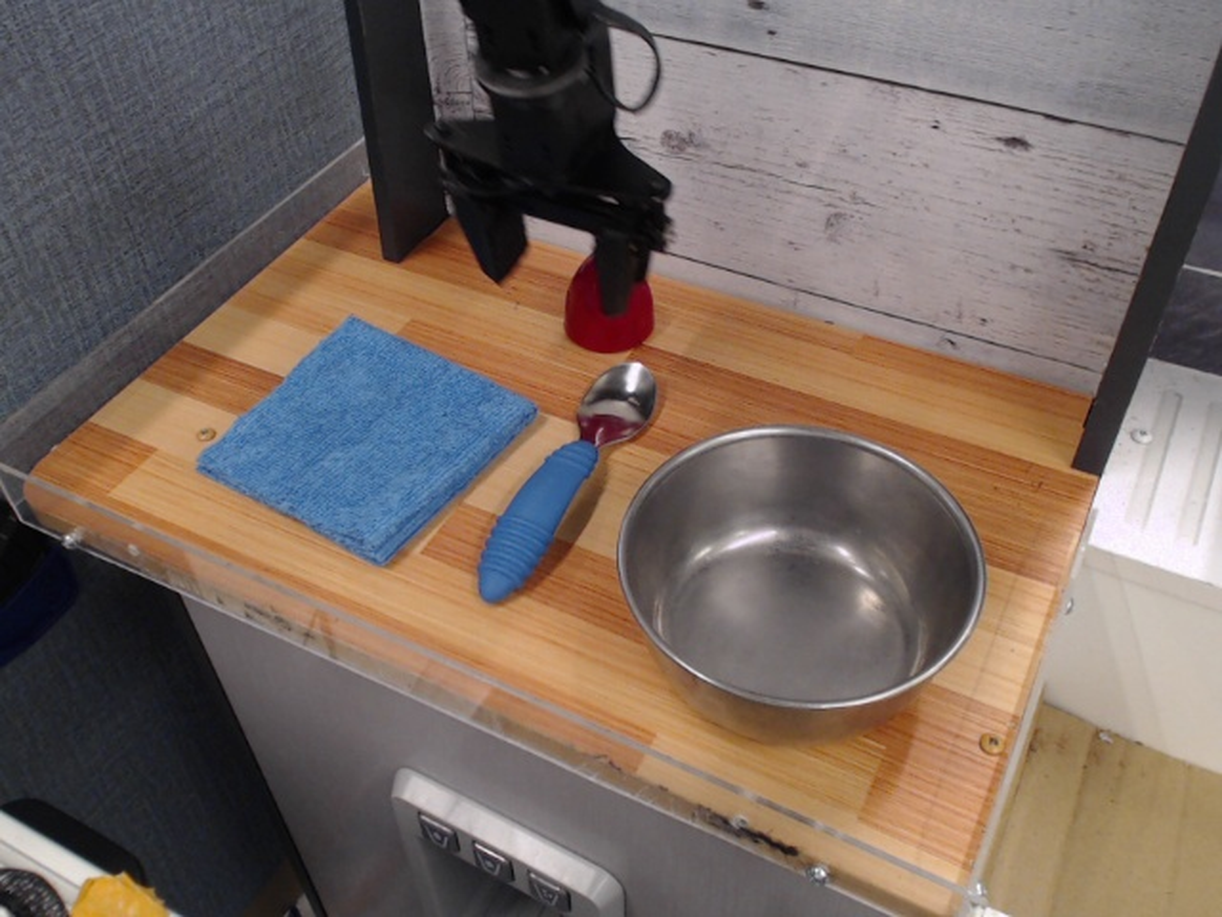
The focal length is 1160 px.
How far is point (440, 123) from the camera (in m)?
0.46
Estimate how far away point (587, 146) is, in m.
0.44
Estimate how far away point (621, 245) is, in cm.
43.7
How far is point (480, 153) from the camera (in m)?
0.45
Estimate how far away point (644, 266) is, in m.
0.48
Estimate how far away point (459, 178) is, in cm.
45.9
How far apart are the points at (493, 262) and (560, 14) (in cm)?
12.6
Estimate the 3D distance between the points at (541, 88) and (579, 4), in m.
0.03
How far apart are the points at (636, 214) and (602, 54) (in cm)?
5.8
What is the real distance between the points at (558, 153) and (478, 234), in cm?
6.7
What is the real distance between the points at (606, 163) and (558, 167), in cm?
2.1
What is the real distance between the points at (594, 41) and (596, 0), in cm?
2.2
